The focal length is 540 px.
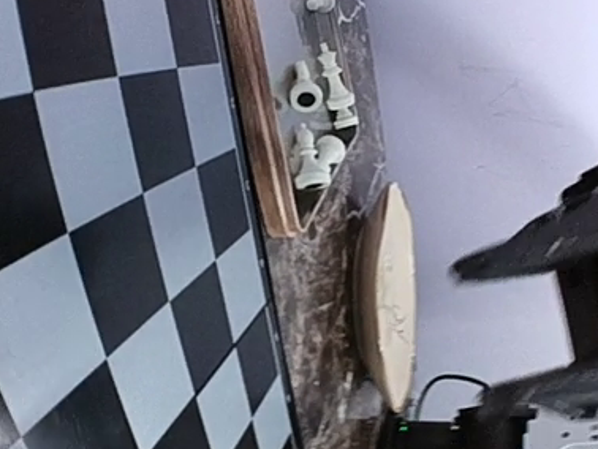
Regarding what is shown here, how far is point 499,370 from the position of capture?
72.4 centimetres

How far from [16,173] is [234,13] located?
0.469ft

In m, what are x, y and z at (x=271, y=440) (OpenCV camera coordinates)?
(-0.011, 0.088, 0.211)

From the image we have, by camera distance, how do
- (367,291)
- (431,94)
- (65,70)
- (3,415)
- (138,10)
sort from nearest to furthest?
1. (3,415)
2. (65,70)
3. (138,10)
4. (367,291)
5. (431,94)

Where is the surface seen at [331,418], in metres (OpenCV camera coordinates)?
(0.023, 0.130, 0.350)

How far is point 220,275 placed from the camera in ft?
0.59

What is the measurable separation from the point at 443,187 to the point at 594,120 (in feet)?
0.68

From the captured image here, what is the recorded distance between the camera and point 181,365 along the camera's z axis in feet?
0.50

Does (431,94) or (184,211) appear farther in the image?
(431,94)

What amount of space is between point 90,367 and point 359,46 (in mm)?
457

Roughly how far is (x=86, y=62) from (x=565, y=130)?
2.003 ft

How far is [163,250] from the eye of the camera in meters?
0.15

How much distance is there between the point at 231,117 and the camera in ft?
0.65

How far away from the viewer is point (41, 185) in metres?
0.10

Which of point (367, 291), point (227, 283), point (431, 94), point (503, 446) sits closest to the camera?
point (227, 283)

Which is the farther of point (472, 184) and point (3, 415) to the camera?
point (472, 184)

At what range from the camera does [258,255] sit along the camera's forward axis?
8.34 inches

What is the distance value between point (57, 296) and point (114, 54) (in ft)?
0.21

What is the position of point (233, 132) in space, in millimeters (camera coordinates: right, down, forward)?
(-24, -34, 196)

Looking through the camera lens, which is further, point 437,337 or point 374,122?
point 437,337

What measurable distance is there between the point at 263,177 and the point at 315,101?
7.4 cm

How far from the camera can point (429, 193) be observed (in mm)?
668

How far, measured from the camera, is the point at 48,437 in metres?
0.10
